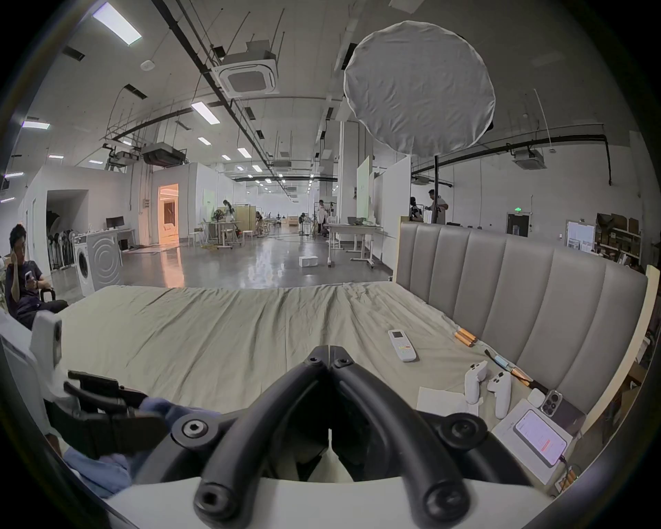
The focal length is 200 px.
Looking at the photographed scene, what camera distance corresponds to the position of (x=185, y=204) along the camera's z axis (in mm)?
5522

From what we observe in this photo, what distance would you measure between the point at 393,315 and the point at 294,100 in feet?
23.285

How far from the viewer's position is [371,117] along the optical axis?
0.934 m

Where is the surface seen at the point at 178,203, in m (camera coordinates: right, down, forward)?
(-5.528, -2.214, 5.443)

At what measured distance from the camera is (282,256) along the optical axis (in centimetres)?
422.1

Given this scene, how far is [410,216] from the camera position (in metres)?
2.447

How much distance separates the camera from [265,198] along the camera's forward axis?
6.921m

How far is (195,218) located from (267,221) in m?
2.665

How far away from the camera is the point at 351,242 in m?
5.703

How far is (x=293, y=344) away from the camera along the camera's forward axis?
53.0 centimetres

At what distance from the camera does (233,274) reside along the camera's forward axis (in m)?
2.932

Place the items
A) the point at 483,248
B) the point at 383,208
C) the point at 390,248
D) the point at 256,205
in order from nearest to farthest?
the point at 483,248
the point at 390,248
the point at 383,208
the point at 256,205

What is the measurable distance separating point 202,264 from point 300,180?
16.807ft

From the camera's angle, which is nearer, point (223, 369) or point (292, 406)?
point (292, 406)

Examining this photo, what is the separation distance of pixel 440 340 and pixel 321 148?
25.584ft

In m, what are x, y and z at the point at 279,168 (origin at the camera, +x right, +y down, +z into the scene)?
(-2.083, -3.913, 7.131)

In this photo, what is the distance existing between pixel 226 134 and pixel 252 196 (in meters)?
2.748

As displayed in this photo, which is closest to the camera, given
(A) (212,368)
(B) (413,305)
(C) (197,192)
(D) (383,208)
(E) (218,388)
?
(E) (218,388)

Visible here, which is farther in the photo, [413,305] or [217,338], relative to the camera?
[413,305]

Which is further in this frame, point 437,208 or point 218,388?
point 437,208

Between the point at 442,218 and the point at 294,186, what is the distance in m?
5.499

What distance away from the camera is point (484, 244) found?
499 millimetres

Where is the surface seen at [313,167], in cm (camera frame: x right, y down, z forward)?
(-68.6, -392.8, 725.4)
